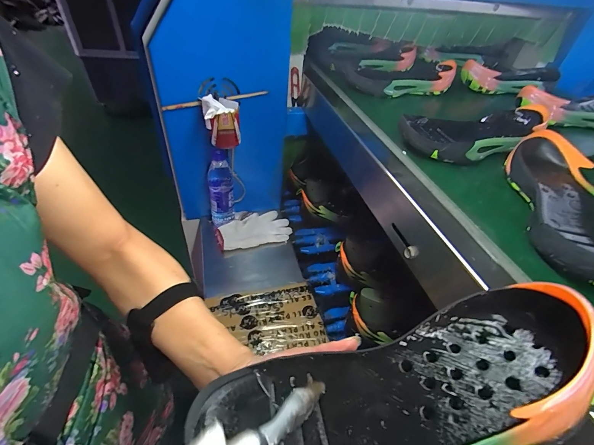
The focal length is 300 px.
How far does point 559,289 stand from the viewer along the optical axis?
0.183 meters

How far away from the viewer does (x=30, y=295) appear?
7.39 inches

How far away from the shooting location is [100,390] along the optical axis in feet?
1.026

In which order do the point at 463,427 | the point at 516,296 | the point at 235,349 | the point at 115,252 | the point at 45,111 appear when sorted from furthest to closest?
the point at 115,252, the point at 235,349, the point at 45,111, the point at 516,296, the point at 463,427

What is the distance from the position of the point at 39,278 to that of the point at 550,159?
609 millimetres

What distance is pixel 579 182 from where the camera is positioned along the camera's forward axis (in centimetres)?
40.8

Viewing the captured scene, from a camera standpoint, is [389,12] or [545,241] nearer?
[545,241]

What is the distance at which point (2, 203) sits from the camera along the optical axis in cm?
18.6

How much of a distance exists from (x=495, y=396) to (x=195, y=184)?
0.775 m

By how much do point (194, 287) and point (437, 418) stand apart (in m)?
0.266

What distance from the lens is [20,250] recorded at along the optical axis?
18.8cm

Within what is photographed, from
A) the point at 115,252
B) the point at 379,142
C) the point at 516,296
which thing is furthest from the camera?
the point at 379,142

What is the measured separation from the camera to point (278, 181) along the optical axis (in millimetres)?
882

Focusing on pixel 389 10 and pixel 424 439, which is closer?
pixel 424 439

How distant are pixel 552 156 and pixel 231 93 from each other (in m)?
0.603

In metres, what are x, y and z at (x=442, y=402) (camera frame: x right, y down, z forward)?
(0.095, 0.118, 0.198)

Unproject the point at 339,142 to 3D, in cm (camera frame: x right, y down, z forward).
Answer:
(8.0, -15.0, 56.9)

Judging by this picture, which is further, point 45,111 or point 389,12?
point 389,12

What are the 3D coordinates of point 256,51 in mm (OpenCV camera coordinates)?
(-90, -381, 674)

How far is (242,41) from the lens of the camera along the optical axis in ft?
2.182

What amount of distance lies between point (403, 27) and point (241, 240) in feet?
2.071

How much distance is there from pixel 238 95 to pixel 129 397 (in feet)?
1.935

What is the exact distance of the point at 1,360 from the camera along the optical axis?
0.563 feet
